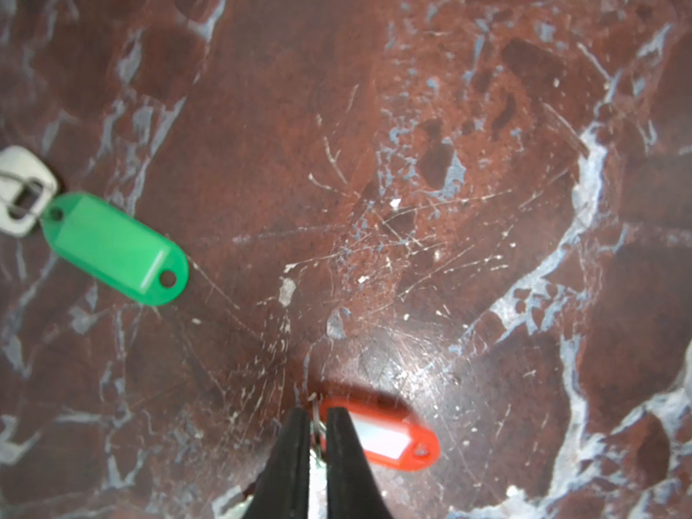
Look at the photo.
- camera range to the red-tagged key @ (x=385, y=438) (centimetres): 10.6
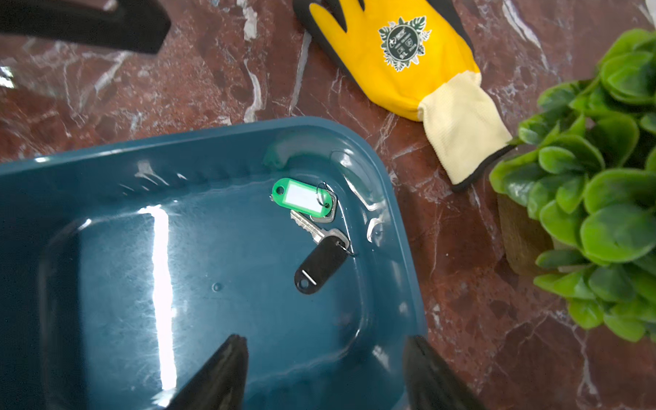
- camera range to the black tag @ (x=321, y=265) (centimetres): 19.2
